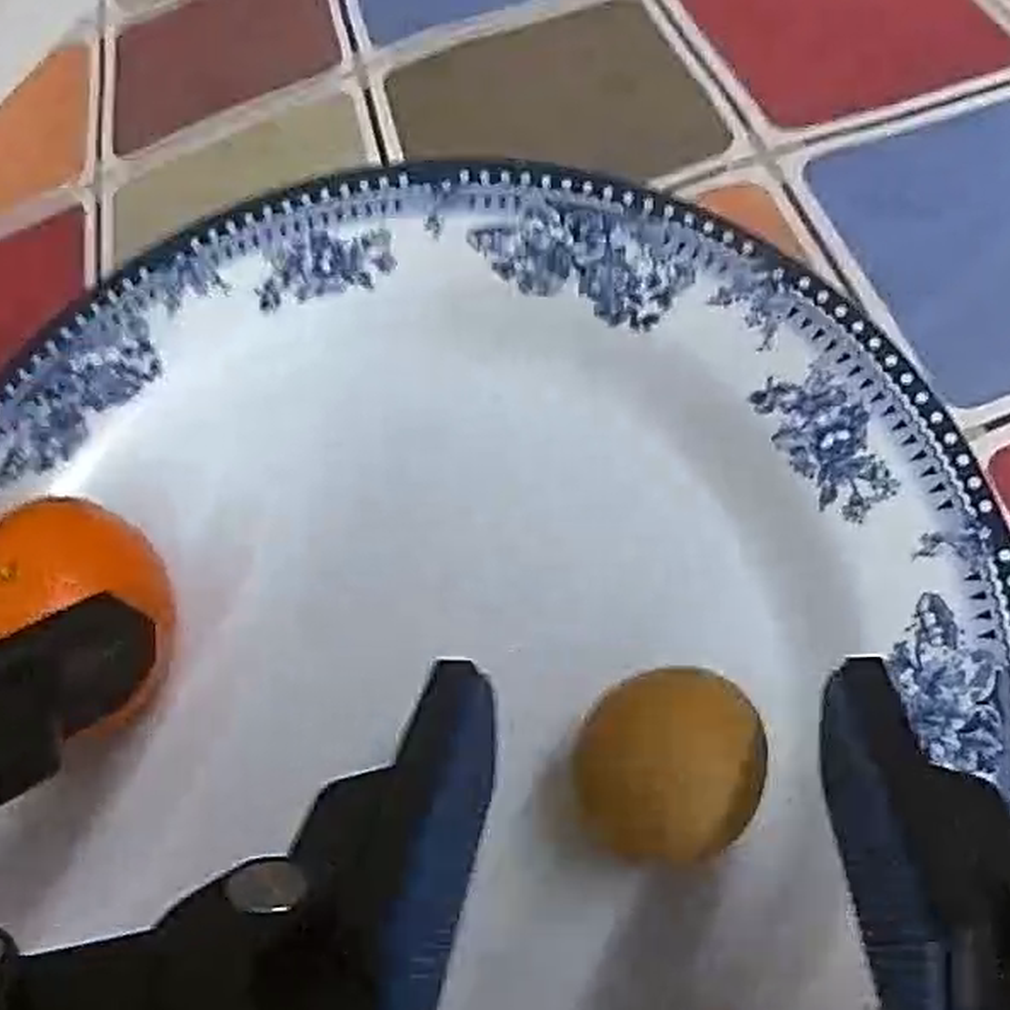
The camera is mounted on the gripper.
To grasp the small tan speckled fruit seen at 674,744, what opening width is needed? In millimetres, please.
26 millimetres.

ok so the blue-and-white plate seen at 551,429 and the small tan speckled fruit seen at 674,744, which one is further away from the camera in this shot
The blue-and-white plate.

